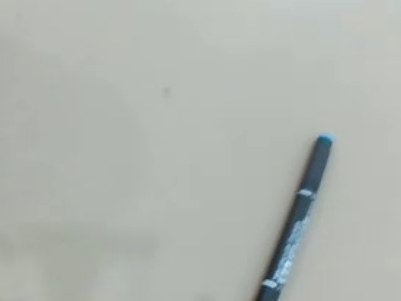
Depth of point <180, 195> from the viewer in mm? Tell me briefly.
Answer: Depth: 263 millimetres.
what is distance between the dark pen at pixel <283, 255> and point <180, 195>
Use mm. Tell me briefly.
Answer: About 60 millimetres.
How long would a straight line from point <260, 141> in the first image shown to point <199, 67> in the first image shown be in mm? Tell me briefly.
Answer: Somewhere around 51 millimetres.
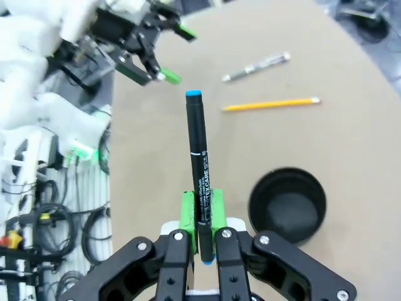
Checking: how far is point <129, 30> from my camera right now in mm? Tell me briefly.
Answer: Approximately 291 millimetres.
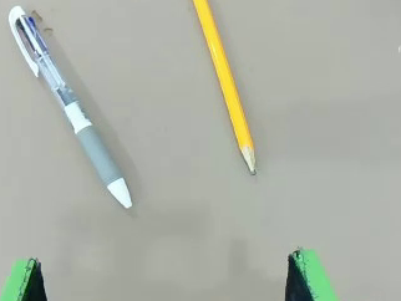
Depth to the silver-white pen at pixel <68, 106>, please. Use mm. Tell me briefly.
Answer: Its depth is about 248 millimetres.
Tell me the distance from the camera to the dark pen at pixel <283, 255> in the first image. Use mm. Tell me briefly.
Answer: Roughly 262 millimetres.
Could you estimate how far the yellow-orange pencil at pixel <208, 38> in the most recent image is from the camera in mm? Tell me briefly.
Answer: Depth: 251 millimetres.
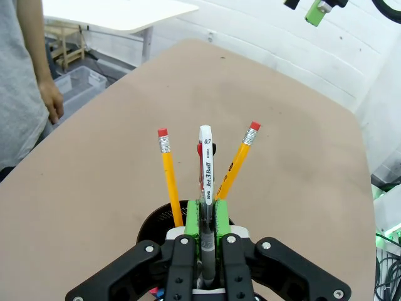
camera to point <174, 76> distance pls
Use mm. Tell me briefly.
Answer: Its depth is about 480 millimetres.
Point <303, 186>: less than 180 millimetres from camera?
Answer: No
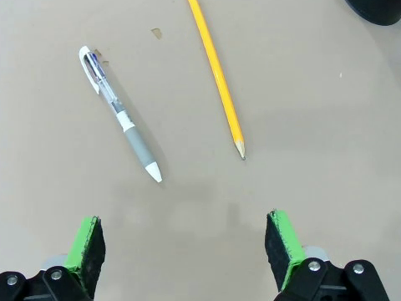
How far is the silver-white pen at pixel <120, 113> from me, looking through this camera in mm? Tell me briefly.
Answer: Roughly 249 millimetres.
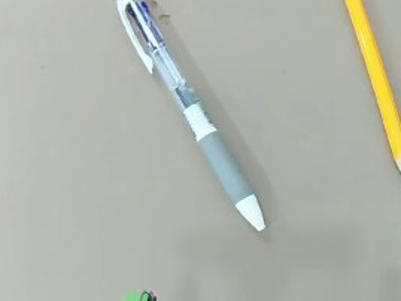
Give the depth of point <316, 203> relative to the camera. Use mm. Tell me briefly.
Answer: Approximately 242 millimetres.
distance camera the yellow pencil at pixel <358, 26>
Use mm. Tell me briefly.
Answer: Around 241 millimetres.
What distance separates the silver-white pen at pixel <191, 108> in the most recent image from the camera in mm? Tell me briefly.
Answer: 259 millimetres, roughly.
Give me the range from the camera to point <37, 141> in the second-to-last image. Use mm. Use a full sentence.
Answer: The camera is 259 millimetres from point <37, 141> in the second-to-last image.
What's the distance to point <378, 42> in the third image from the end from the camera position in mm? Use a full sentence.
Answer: The camera is 1000 millimetres from point <378, 42> in the third image from the end.
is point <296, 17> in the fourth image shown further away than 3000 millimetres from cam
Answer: No
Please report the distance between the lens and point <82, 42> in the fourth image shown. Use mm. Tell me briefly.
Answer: Close to 2050 millimetres.
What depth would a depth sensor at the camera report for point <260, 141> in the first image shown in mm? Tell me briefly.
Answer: That's 282 millimetres.
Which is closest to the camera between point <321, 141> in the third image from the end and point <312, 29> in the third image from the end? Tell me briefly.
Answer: point <321, 141> in the third image from the end
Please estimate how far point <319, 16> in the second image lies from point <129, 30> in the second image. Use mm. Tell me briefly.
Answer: They're about 435 millimetres apart.
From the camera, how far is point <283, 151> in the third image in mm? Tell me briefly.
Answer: Depth: 247 millimetres.
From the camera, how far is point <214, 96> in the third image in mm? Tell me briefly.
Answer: 252 millimetres or so.
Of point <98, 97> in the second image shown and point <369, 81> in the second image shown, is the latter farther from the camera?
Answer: No
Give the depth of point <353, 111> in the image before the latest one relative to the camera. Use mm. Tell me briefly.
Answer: I'd say 242 millimetres.
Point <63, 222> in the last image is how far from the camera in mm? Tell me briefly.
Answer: Somewhere near 281 millimetres.
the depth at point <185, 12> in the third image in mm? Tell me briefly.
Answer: Maybe 258 millimetres.
